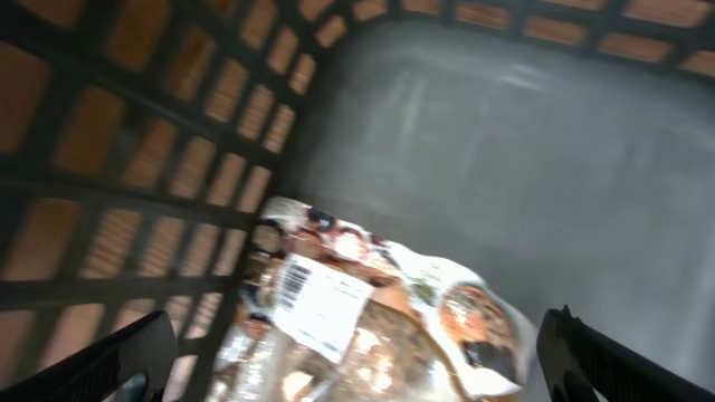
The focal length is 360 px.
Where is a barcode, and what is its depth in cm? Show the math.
Position in the image: (296, 274)
Edge pixels: (281, 305), (300, 267)
Size in pixels = √((300 − 281)² + (305 − 267)²) = 42 px
Real size ≈ 2.2 cm
Depth = focal length × real size / size in pixels = 360 × 2.2 / 42 = 18.9 cm
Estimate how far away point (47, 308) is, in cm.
12.1
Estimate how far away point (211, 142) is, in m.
0.152
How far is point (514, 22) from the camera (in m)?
0.183
